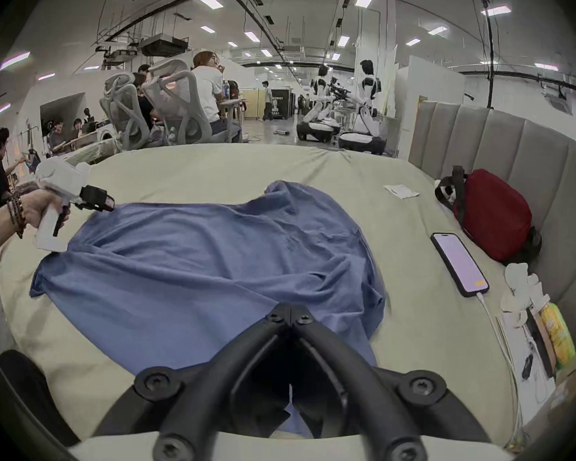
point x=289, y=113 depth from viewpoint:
574.1 cm
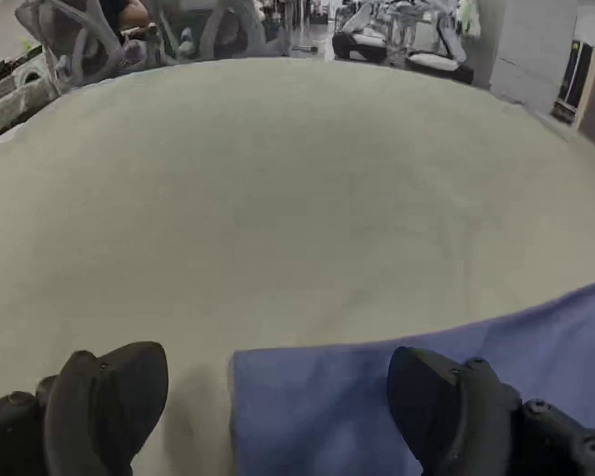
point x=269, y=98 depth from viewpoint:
33.6 cm
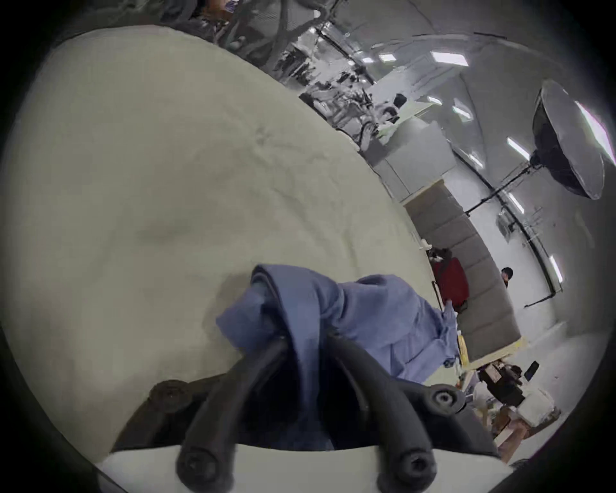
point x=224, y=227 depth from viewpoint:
10.9 cm
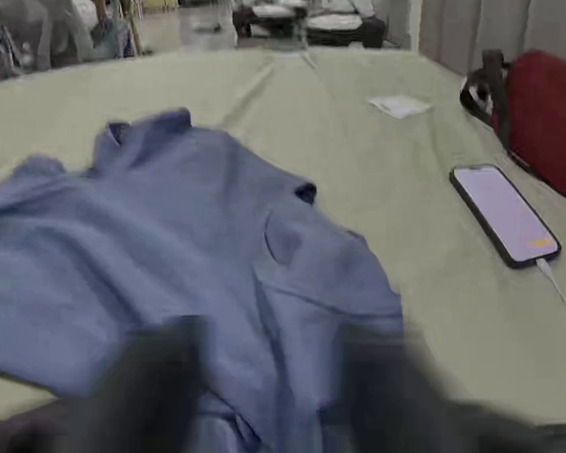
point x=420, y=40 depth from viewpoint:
86.7 cm
